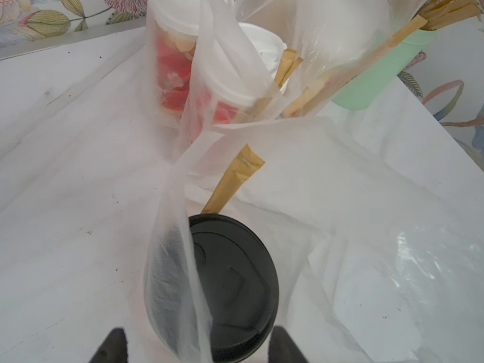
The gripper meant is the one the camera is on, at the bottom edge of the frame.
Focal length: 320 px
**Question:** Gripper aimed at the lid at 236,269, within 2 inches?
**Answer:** no

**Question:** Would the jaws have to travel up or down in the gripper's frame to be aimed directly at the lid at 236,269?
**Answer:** It's down.

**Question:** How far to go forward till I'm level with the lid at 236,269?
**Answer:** Around 3.7 inches forward.

